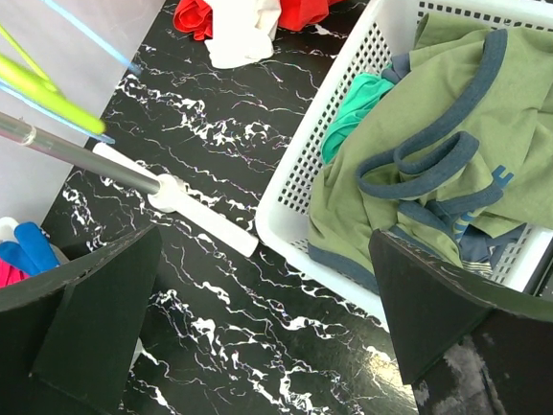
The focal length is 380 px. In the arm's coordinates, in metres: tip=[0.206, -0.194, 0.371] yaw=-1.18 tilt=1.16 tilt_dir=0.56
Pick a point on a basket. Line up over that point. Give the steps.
Basket: at (383, 32)
Going straight down, the gripper lands at: (359, 270)
Gap right in the image ≈ 0.044 m
Gap up in the image ≈ 0.295 m
Image right, in the arm's axes = (cos(yaw), sin(yaw)) = (cos(-1.18), sin(-1.18)) = (0.381, -0.925)
Image up, in the arm's axes = (-sin(yaw), cos(yaw)) = (0.925, 0.381)
Move = gap right * image right + gap up * image up = 0.044 * (0.381, -0.925) + 0.295 * (0.925, 0.381) = (0.290, 0.072) m
New position = tip + move = (0.206, -0.194) + (0.290, 0.072) = (0.496, -0.122) m
Distance to move = sqrt(0.290^2 + 0.072^2) = 0.299 m
Lined up already (within 0.02 m)? 0.299 >= 0.02, so no
